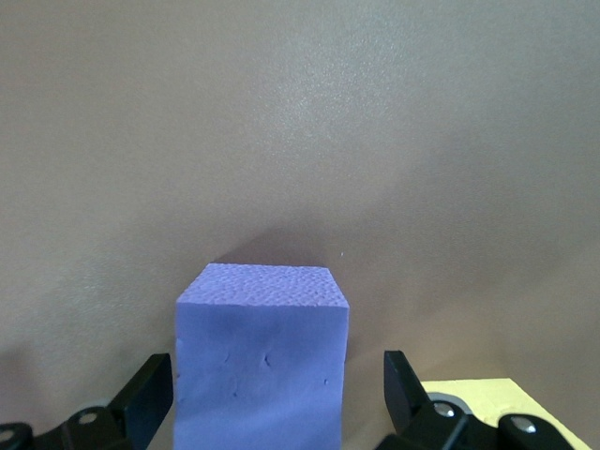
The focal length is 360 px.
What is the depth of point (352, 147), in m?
0.176
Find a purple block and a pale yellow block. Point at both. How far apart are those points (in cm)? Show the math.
Purple block: pixel (263, 328), depth: about 12.7 cm
Pale yellow block: pixel (494, 397), depth: about 18.2 cm
Difference across the image: about 12.2 cm
Depth difference = 18.2 - 12.7 = 5.5 cm
Total distance = sqrt(difference across the image^2 + depth difference^2) = sqrt(12.2^2 + 5.5^2) = 13.4 cm
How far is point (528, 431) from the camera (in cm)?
9.2
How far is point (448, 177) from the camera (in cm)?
18.0
